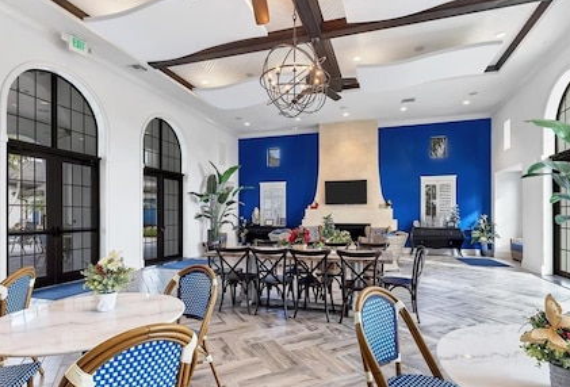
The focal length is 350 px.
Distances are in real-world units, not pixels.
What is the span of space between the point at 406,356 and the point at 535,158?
6114mm

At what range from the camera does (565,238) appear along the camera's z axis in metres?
6.65

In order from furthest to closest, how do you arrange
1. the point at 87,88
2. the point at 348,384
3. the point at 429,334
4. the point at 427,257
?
the point at 427,257
the point at 87,88
the point at 429,334
the point at 348,384

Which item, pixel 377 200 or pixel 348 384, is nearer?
pixel 348 384

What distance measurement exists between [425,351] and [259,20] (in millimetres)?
3290

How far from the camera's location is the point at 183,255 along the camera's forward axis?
9.25 m

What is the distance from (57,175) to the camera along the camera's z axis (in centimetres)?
591

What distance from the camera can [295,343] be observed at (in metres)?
3.46

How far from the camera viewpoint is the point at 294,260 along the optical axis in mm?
4554

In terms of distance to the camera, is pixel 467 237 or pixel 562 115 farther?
pixel 467 237

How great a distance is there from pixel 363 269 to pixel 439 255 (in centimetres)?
707

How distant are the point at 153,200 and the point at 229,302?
428 centimetres

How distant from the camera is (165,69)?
23.4 ft

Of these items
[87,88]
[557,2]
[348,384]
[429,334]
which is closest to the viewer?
[348,384]

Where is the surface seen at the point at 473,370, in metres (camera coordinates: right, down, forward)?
(0.70, 0.66, 1.27)

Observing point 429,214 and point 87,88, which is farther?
point 429,214

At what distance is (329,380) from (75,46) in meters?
6.13

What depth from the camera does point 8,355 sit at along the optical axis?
55.6 inches

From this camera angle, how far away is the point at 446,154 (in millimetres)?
10829

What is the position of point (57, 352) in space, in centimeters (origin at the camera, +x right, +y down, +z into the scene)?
(-97, 68, 144)

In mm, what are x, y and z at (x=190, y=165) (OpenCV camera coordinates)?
(-2588, -717, 9565)

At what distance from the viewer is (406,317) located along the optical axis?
1.80m

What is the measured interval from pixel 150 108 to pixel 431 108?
7.35 m
